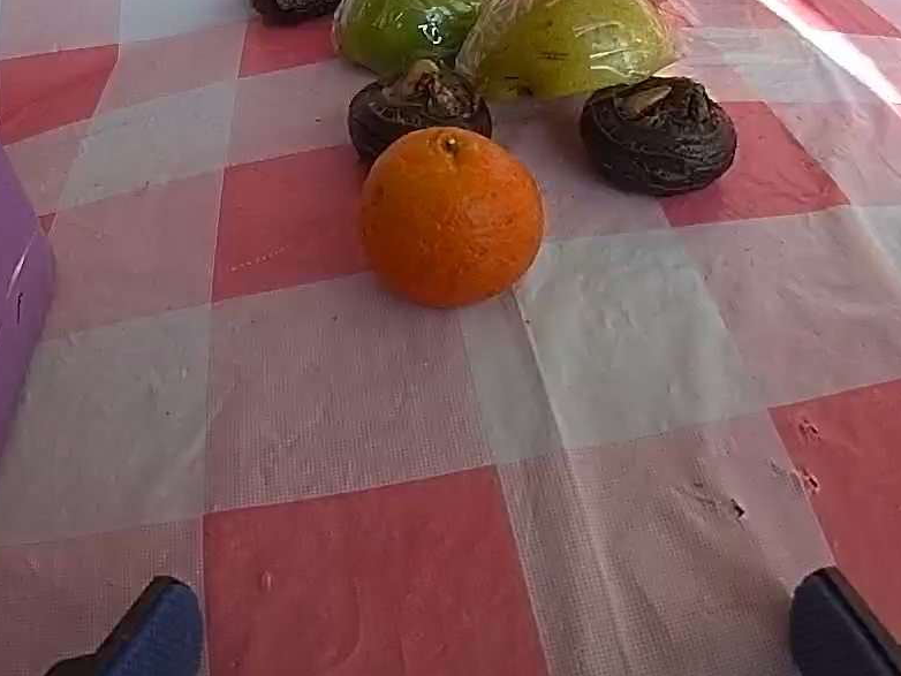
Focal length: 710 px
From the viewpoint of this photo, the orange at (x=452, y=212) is 13.1 centimeters away.
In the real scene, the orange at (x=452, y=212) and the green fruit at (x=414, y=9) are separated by 11.1 centimeters, point to point.
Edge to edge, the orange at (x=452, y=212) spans 3.7 centimeters.
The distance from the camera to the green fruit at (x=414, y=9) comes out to 20.0 centimeters.
